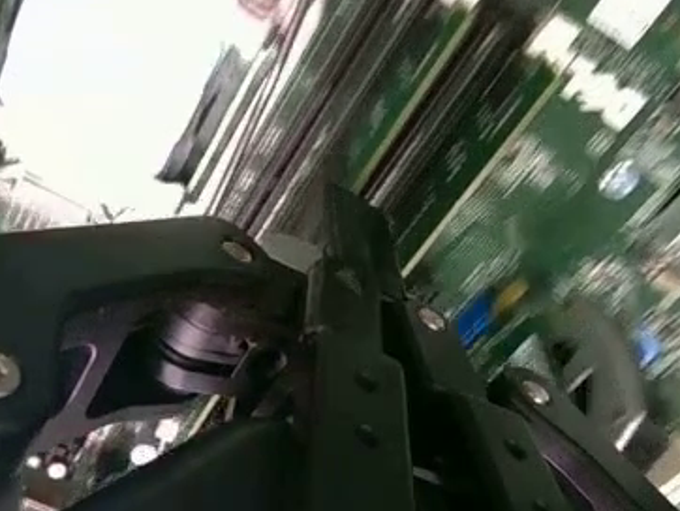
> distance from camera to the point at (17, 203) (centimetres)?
Looking through the camera, the point at (17, 203) is about 19.3 cm away.
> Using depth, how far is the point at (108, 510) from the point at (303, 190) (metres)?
The distance from the point at (108, 510) to the point at (303, 190) is 0.130 m.
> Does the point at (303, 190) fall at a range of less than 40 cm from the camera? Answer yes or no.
yes
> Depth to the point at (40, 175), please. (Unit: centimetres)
The distance from the camera to the point at (40, 175) is 18.5 cm.
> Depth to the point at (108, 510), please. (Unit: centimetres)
Seen from the camera, the point at (108, 510) lies at a depth of 6.6 cm.
